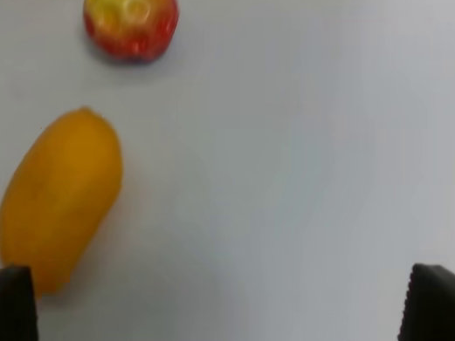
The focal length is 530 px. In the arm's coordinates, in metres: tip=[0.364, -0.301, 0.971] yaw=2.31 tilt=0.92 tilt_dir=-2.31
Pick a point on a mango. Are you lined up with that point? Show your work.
Mango: pixel (61, 201)
Going straight down, the gripper lands: below the image
Error right in the image ≈ -0.093 m
Error up in the image ≈ 0.096 m
Image right, in the arm's axes = (cos(yaw), sin(yaw)) = (cos(2.31), sin(2.31)) = (-0.674, 0.739)
Image up, in the arm's axes = (-sin(yaw), cos(yaw)) = (-0.739, -0.674)
Move = error right × image right + error up × image up = -0.093 × (-0.674, 0.739) + 0.096 × (-0.739, -0.674) = (-0.008, -0.133) m
New position = tip + move = (0.364, -0.301) + (-0.008, -0.133) = (0.356, -0.434) m
Length of the move = √((-0.008)² + (-0.133)²) = 0.133 m
Lined up (within 0.02 m)? 0.133 ≥ 0.02, so no
